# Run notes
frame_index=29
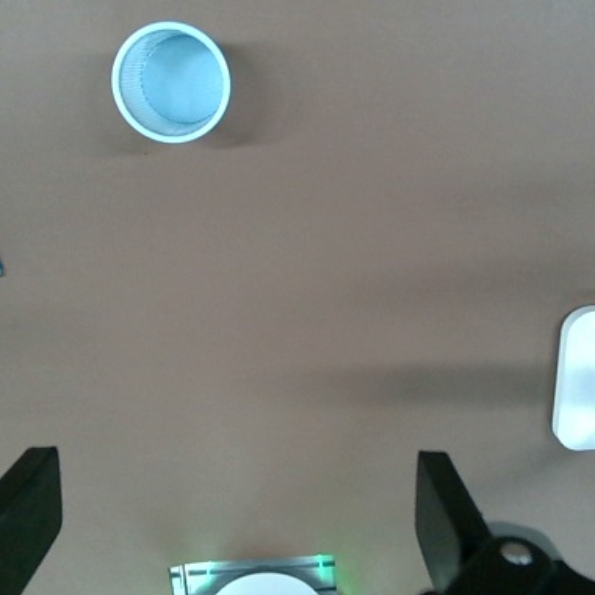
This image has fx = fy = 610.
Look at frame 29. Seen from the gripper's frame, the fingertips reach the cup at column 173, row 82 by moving 0.088 metres to the left, 0.162 metres up and 0.409 metres forward.
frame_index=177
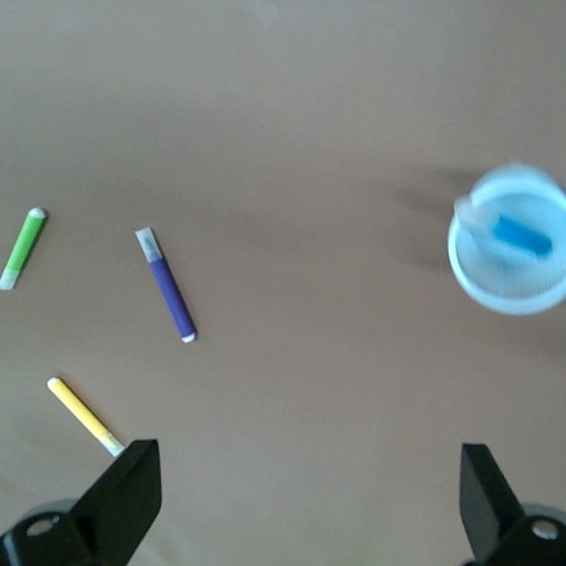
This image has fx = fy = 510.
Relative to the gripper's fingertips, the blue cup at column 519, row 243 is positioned 0.137 metres to the right, 0.054 metres up and 0.215 metres forward.
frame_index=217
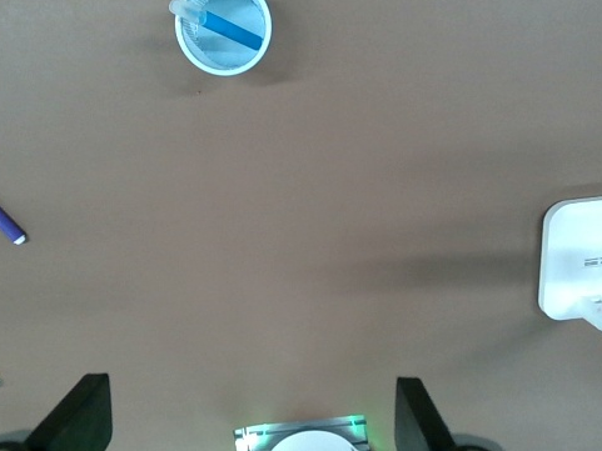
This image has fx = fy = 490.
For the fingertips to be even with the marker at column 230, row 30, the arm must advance 0.352 metres.
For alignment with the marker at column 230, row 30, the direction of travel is left.
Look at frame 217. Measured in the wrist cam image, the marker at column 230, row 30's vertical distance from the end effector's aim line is 0.206 metres up.
